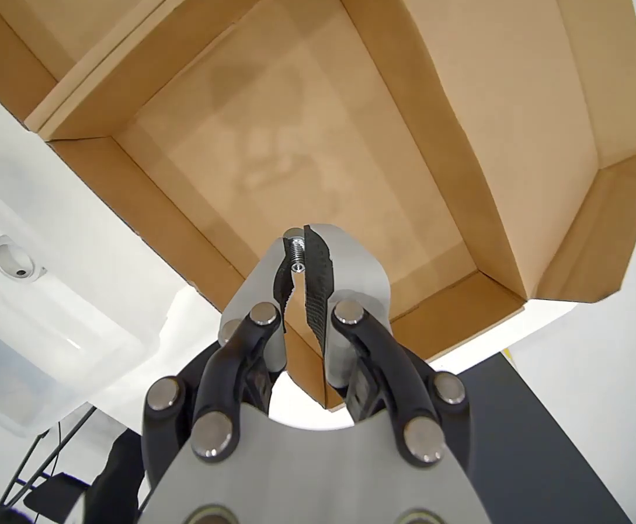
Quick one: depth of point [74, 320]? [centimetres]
29.8
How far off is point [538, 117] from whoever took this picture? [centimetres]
21.1
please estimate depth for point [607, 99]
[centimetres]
25.1
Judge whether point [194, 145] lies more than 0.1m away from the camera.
yes
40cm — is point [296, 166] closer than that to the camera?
yes
